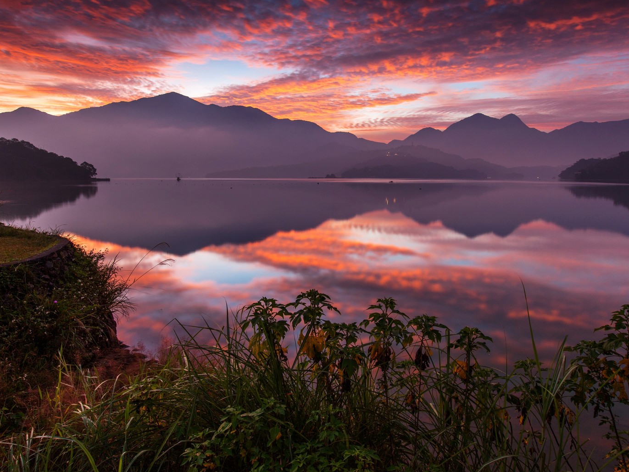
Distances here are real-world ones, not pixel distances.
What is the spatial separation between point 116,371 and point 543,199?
61.9 m

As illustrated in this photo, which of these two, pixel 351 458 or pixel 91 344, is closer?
pixel 351 458

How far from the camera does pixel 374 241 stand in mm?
21696

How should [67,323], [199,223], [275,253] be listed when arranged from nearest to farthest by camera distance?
[67,323] → [275,253] → [199,223]

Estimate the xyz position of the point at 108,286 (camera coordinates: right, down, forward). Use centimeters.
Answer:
(-524, 128, 931)

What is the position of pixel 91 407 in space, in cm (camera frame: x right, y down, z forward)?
(-212, 162, 347)

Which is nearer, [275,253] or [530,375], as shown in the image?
[530,375]

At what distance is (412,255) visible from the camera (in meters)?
17.8

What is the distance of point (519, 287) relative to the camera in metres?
12.6

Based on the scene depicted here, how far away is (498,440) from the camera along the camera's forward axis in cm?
322

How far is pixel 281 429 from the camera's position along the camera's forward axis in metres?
2.95

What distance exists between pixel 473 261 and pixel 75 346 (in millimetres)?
15354

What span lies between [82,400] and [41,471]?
1.78m

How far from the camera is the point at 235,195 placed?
63144mm

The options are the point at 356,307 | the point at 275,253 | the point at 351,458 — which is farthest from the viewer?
the point at 275,253

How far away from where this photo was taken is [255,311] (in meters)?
3.21

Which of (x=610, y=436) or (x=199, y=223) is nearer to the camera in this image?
(x=610, y=436)

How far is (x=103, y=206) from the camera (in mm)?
41254

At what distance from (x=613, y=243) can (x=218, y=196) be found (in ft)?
172

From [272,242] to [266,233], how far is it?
328 cm

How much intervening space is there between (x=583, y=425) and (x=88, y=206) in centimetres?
4543

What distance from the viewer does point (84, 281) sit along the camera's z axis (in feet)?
28.3

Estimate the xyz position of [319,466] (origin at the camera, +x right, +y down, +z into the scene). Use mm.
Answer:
(30, 1514, 2409)
